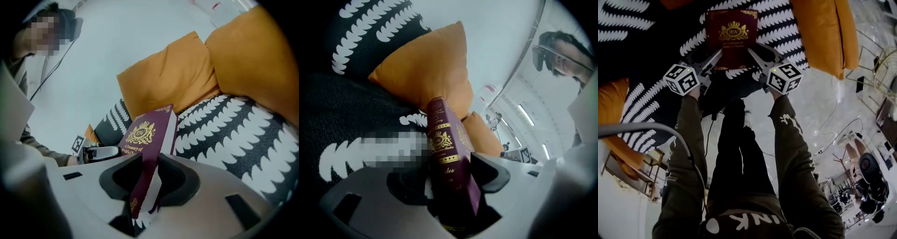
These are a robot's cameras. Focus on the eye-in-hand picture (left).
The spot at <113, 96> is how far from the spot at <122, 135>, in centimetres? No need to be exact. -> 34 centimetres
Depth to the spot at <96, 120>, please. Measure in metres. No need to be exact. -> 0.65 metres
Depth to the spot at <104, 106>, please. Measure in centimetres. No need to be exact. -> 60 centimetres
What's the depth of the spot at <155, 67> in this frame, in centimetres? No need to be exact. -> 26 centimetres
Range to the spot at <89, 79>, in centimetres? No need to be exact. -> 51 centimetres
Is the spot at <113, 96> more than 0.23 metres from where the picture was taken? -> yes
